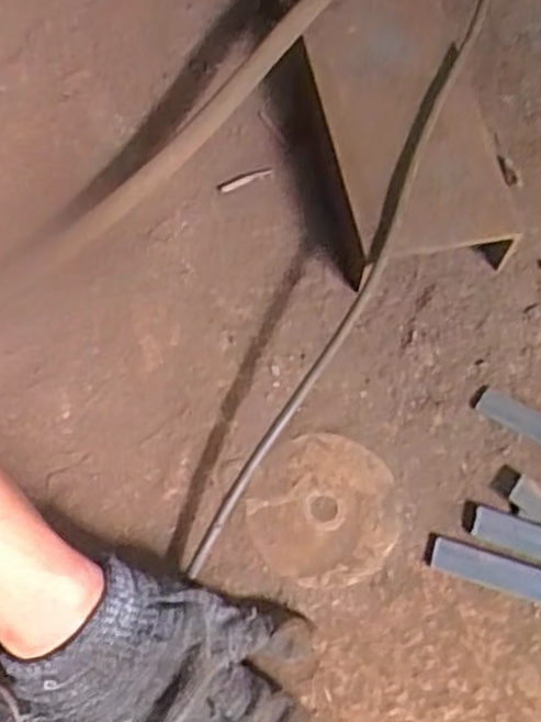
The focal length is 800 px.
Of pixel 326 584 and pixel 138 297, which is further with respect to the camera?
pixel 138 297

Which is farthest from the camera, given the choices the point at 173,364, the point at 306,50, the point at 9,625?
the point at 306,50

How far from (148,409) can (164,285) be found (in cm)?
8.9

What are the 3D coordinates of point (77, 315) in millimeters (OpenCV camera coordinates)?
(-125, -29, 520)

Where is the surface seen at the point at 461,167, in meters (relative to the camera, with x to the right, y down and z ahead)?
(0.126, -0.127, 0.531)

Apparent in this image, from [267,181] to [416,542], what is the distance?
0.276 metres

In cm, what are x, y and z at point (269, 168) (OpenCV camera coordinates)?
(-0.1, -13.7, 58.0)

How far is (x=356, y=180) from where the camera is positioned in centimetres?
51.8

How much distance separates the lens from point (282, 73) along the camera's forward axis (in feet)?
1.889

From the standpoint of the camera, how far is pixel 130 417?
493 millimetres

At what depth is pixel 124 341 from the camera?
20.21 inches

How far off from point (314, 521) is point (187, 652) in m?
0.113

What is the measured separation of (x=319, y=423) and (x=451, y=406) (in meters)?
0.086

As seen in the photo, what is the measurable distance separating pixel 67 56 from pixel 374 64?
0.238 metres

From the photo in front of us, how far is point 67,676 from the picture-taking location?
37.7 cm

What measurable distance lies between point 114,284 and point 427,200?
21.0 cm

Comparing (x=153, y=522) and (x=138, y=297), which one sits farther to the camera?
(x=138, y=297)

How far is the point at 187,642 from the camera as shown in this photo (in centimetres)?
39.3

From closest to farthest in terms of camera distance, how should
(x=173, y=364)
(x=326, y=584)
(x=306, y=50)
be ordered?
(x=326, y=584), (x=173, y=364), (x=306, y=50)

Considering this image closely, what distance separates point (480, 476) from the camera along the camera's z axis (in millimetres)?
484

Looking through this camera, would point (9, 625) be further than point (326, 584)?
No

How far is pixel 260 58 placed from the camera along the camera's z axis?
1.862 ft

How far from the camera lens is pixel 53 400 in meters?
0.492
